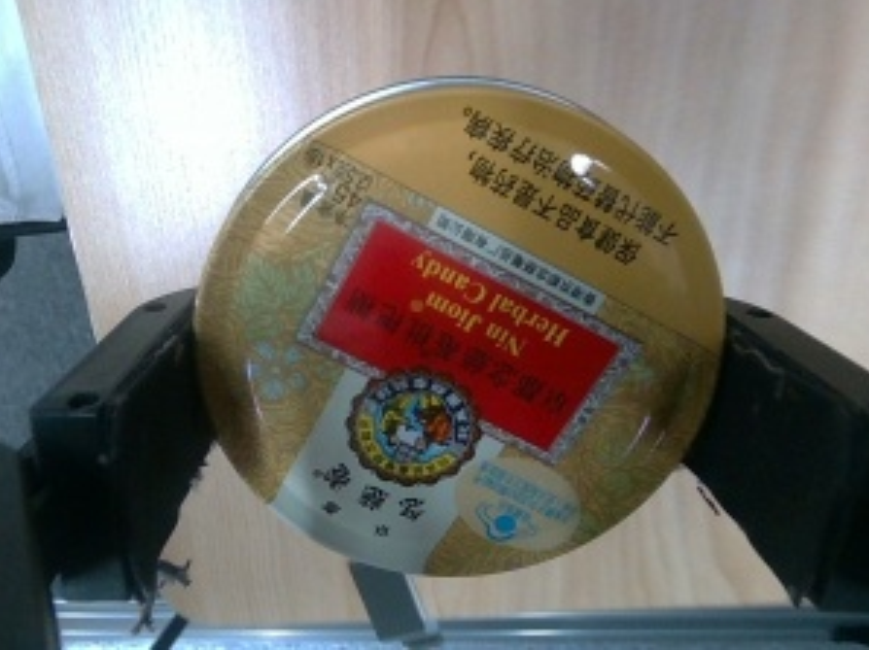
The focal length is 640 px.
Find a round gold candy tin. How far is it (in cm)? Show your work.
Position in the image: (462, 319)
Edge pixels: (277, 509), (638, 148)
Size in pixels = √((638 - 277)² + (509 - 148)²) = 511 px
Physical size ≈ 6.5 cm
Distance = focal length × physical size / size in pixels = 640 × 6.5 / 511 = 8.1 cm
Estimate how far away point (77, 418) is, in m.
0.064
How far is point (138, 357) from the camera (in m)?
0.075
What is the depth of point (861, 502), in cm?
6.6
